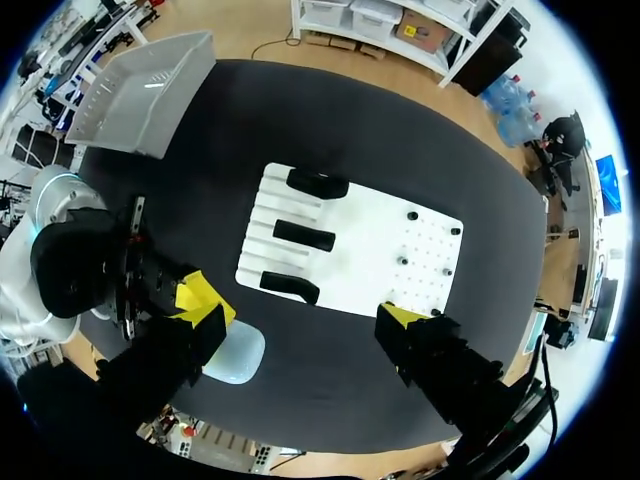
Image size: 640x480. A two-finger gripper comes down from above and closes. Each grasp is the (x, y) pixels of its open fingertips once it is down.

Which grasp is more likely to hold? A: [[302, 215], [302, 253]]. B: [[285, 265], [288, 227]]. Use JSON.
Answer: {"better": "A", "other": "finger_hits_object"}

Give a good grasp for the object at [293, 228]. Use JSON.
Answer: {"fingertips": [[298, 253], [308, 218]]}

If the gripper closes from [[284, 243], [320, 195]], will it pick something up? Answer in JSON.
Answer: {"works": false, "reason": "finger_hits_object"}

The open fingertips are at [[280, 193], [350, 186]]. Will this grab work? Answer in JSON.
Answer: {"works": true}

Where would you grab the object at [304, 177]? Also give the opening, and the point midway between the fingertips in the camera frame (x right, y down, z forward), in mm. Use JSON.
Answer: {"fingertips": [[310, 207], [320, 170]], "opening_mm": 47, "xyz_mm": [10, -53, 246]}

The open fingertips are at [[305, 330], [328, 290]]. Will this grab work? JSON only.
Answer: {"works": false, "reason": "slips"}

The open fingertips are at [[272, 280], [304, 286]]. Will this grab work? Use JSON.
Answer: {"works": false, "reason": "too_narrow"}

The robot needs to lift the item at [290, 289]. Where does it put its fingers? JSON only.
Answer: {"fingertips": [[285, 300], [294, 266]]}

